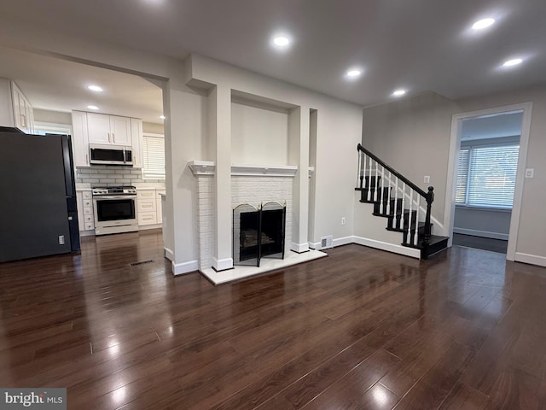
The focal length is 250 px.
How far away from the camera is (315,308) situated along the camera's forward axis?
2.40m

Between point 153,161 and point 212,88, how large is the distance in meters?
3.96

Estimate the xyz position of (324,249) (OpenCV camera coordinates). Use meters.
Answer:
(0.90, 0.78, 4.36)

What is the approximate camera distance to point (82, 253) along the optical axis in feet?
13.3

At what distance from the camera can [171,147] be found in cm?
300

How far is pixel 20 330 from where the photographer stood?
6.60 ft

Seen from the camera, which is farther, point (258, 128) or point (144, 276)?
point (258, 128)

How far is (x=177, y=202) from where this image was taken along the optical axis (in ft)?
10.2

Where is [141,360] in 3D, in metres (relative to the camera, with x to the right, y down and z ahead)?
(-0.89, 1.05, 1.70)

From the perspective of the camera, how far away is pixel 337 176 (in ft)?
14.7

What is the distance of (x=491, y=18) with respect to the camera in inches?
82.3

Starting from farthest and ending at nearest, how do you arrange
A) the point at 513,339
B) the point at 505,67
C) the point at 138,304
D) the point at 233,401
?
the point at 505,67 > the point at 138,304 > the point at 513,339 > the point at 233,401

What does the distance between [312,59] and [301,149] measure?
1.30 metres

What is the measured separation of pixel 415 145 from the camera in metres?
4.81

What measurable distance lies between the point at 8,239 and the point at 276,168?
3907 millimetres

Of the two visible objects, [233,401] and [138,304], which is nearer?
[233,401]

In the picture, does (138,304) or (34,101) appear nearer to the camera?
(138,304)

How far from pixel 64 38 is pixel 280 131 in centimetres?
267

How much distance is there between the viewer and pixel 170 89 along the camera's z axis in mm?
2941

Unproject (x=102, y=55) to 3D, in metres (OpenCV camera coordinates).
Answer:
(-1.75, -1.53, 2.58)

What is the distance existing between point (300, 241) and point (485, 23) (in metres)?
3.17

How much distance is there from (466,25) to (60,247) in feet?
18.6

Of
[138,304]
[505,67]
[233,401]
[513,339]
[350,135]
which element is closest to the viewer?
[233,401]
